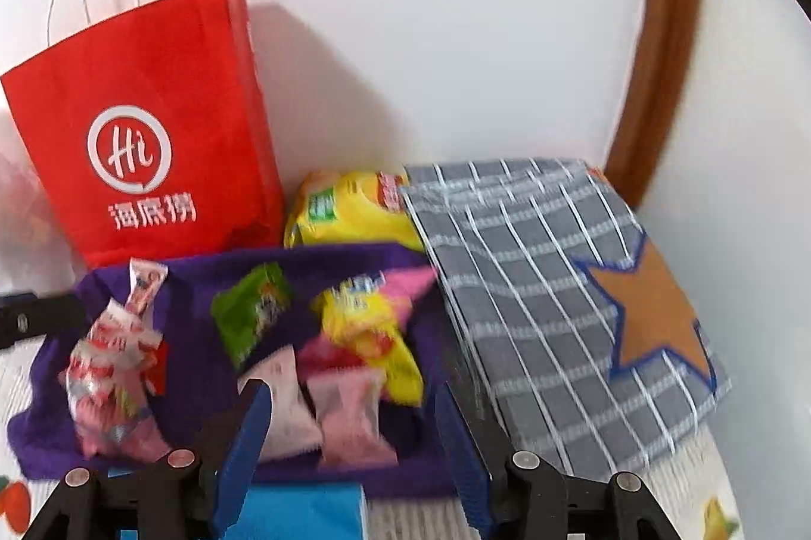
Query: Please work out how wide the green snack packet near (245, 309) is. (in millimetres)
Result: 45 millimetres.
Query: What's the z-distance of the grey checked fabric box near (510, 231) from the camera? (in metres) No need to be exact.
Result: 0.33 metres.
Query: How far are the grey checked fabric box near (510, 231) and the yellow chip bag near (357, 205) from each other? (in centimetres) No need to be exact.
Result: 15 centimetres.
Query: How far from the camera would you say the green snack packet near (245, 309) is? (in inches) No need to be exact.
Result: 10 inches.
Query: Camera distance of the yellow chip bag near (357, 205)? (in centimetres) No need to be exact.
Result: 36 centimetres.
